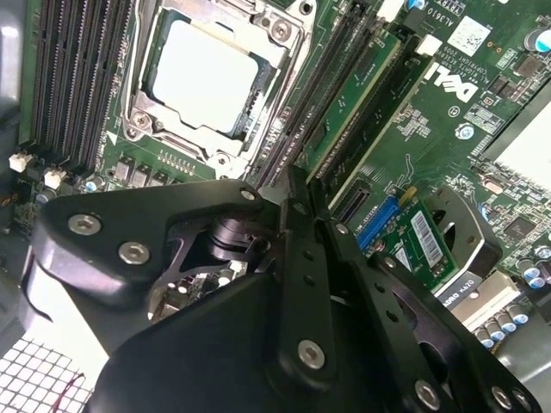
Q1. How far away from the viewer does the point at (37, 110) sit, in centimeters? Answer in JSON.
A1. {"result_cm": 18.4}

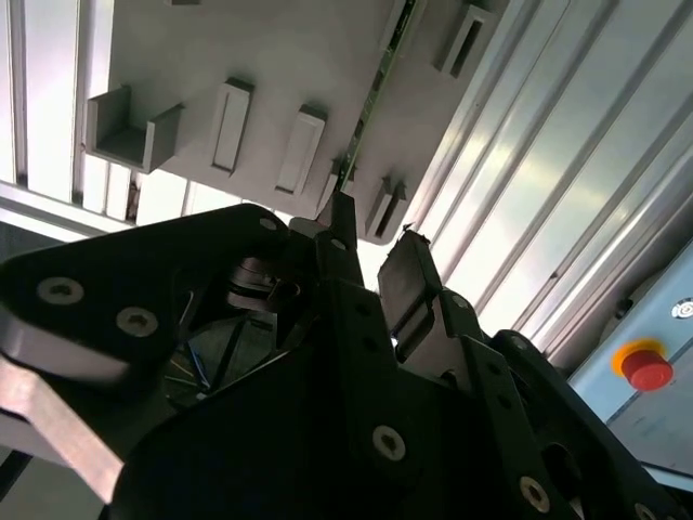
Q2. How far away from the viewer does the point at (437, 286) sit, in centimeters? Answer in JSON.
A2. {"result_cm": 13.2}

